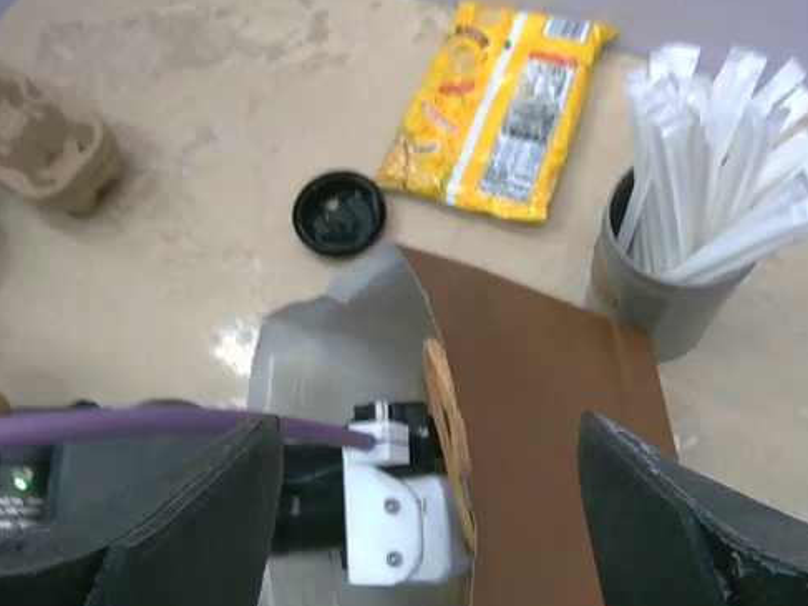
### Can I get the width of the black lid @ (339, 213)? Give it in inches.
3.5 in

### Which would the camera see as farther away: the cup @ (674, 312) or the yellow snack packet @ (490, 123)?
The yellow snack packet is further.

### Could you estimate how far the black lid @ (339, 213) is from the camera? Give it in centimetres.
I'd estimate 63.3 cm.

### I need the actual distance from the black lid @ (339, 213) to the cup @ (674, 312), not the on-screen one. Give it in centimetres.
About 33.3 cm.

